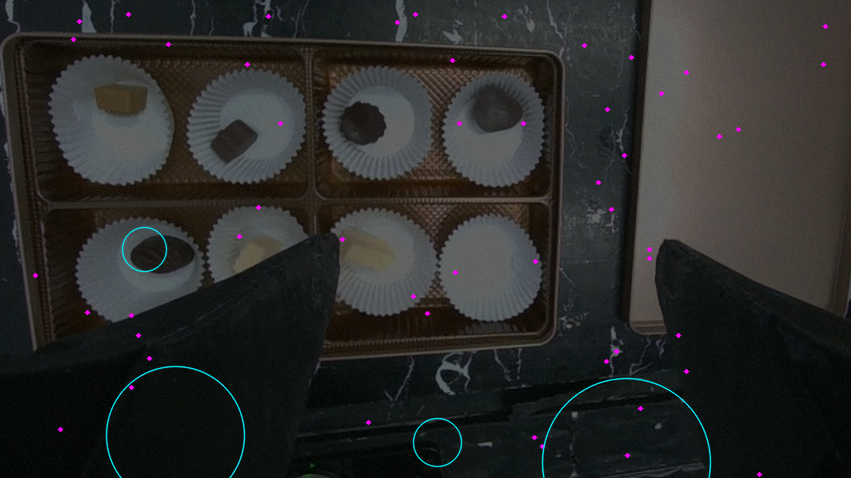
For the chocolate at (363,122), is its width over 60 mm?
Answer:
No
